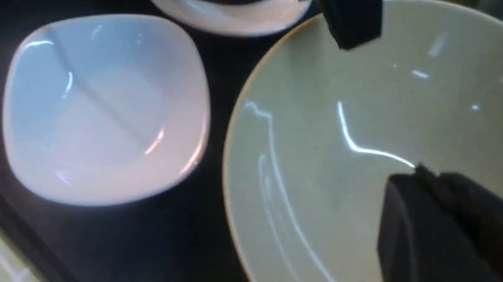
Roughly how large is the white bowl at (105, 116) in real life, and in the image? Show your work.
Actual size ≈ 13.0 cm
Opposite edges: (3, 116), (208, 104)
Size in the image = √((208 − 3)² + (116 − 104)²) = 205 px
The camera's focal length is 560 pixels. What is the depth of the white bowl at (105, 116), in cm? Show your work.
Distance from the camera = focal length × actual size ÷ size in the image = 560 × 13.0 ÷ 205 = 35.5 cm
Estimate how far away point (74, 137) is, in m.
0.375
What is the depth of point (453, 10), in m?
0.336
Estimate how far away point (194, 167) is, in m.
0.348
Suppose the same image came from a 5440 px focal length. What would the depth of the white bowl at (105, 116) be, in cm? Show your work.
Distance from the camera = focal length × actual size ÷ size in the image = 5440 × 13.0 ÷ 205 = 345.0 cm
